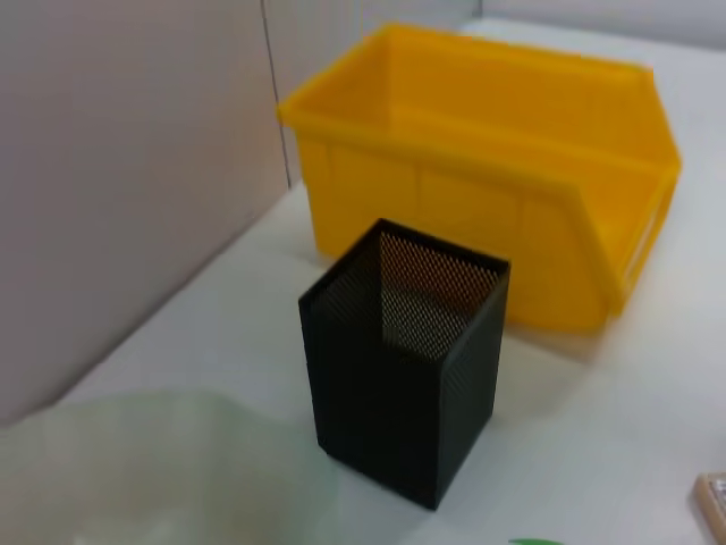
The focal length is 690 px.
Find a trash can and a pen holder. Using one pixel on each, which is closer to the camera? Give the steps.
Trash can: at (487, 169), depth ≈ 36.3 cm
Pen holder: at (403, 374), depth ≈ 28.8 cm
Comparison: 28.8 < 36.3
Answer: pen holder
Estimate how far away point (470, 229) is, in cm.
39.8
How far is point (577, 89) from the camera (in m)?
0.444
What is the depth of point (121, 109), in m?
0.393
